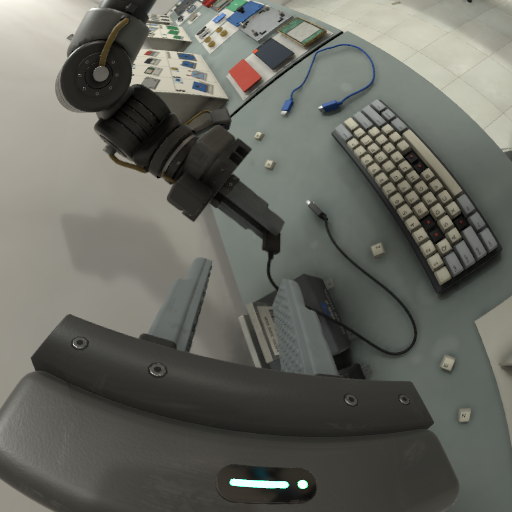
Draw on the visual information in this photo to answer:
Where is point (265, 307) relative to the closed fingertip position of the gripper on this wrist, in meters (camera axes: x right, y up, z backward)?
(0.018, -0.045, -0.152)

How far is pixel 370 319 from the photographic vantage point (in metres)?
0.323

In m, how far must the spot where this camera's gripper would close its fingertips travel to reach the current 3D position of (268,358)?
0.145

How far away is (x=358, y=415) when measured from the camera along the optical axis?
0.055 meters

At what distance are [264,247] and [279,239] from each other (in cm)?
2.4

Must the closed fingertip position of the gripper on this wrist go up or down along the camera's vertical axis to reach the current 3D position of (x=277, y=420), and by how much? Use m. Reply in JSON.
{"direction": "down", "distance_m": 0.020}

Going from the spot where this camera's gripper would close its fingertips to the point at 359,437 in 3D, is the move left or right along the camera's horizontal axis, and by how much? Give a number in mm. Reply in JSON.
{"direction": "right", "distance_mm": 32}

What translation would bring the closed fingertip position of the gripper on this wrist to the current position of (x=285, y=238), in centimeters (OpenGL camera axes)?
(5.6, 4.5, -27.4)

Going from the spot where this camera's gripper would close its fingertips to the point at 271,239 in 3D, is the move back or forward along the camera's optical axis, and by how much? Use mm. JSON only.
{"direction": "forward", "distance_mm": 146}

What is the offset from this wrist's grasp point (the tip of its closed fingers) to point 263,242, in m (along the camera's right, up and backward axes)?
(0.016, 0.032, -0.145)

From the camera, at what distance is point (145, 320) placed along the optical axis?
1.067 ft

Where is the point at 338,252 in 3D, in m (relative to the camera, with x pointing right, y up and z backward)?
(0.121, 0.005, -0.368)

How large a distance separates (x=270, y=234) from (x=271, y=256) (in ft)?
0.088

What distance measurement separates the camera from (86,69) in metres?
0.154

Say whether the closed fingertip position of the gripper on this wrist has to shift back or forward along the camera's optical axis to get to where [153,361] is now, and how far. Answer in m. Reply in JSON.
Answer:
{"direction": "back", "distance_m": 0.097}

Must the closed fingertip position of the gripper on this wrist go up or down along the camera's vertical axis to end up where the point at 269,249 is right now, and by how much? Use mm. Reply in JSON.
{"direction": "up", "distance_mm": 24}

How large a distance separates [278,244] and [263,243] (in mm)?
18

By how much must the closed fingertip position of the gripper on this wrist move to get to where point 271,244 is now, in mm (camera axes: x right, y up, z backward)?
(25, 29, -143)

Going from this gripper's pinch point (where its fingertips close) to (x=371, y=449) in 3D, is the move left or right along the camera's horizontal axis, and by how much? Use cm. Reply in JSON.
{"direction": "right", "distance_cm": 3.4}

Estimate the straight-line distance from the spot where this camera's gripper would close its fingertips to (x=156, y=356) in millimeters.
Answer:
97
